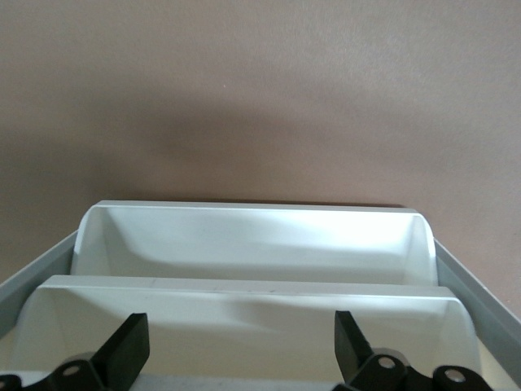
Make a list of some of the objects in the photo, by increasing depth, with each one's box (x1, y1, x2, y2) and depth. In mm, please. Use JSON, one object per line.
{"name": "gray storage rack", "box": [0, 232, 521, 391], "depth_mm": 157}
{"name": "white plastic bin", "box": [9, 276, 480, 382], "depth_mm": 188}
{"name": "white plastic bin", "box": [72, 201, 437, 285], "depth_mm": 248}

